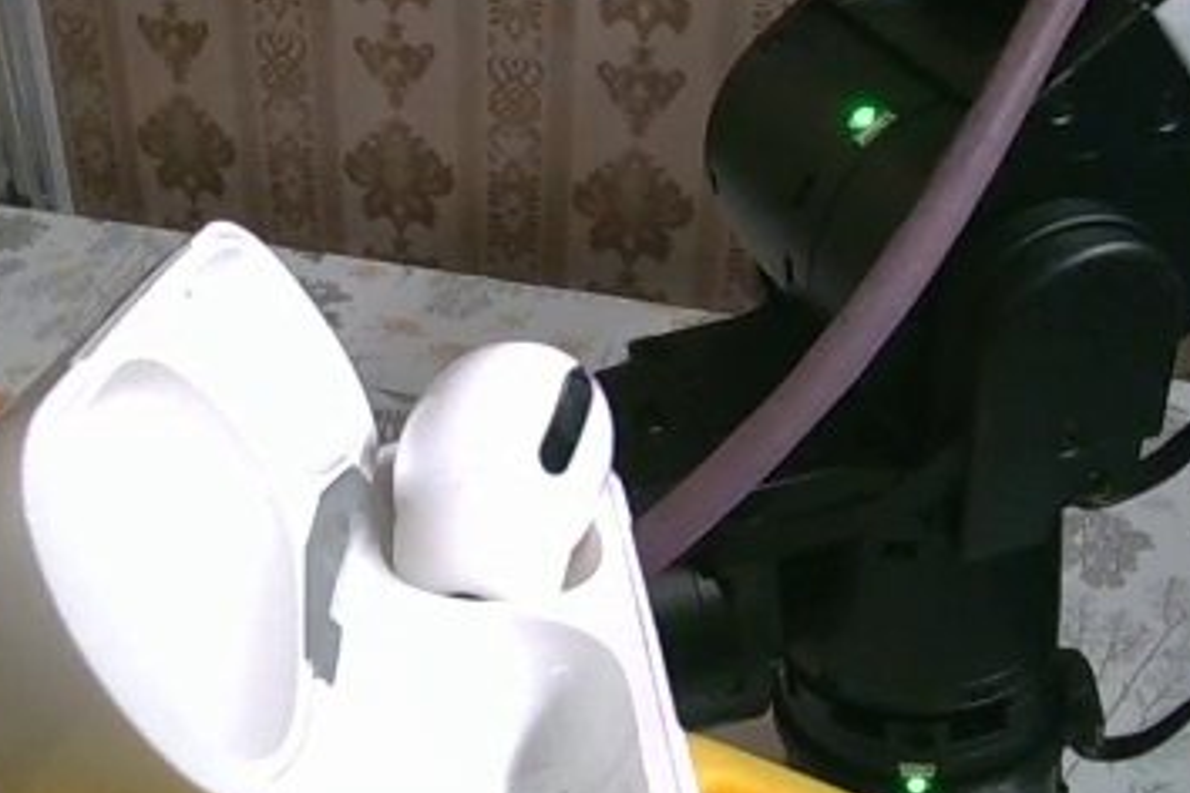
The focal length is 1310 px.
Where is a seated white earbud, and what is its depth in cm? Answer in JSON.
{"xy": [505, 448], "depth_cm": 8.6}
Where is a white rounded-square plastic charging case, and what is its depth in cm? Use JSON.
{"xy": [169, 640], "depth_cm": 5.7}
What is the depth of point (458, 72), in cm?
73.3
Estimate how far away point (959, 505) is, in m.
0.211
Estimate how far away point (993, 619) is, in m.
0.243
